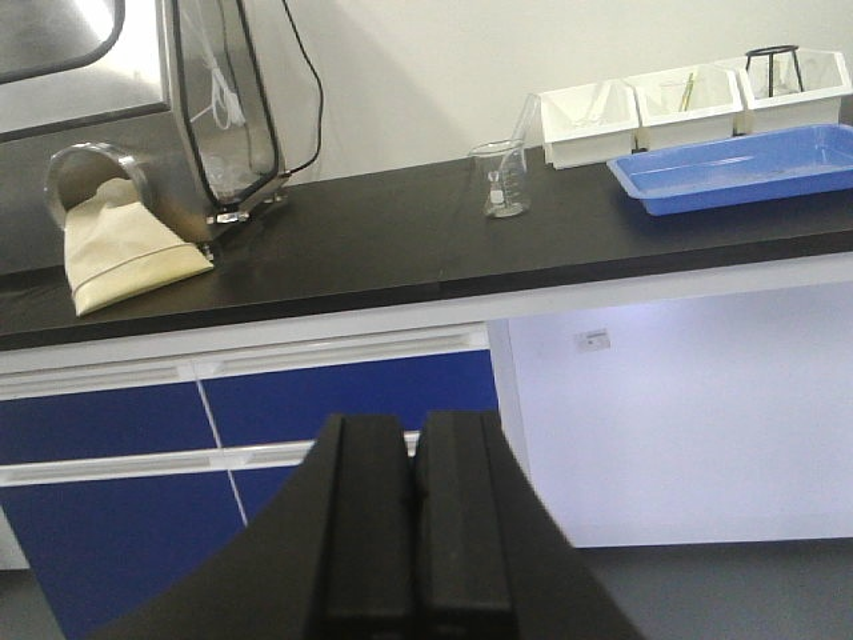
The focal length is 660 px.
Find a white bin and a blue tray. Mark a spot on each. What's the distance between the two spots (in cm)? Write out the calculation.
White bin: at (591, 123), depth ≈ 122.5 cm
Blue tray: at (797, 160), depth ≈ 95.8 cm
Offset across the image ≈ 25.6 cm
Depth offset = 122.5 − 95.8 = 26.7 cm
Total distance = √(offset across the image² + depth offset²) = √(25.6² + 26.7²) = 37.0 cm
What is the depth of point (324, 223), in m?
1.12
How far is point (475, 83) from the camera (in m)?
1.39
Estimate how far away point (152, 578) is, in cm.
103.0
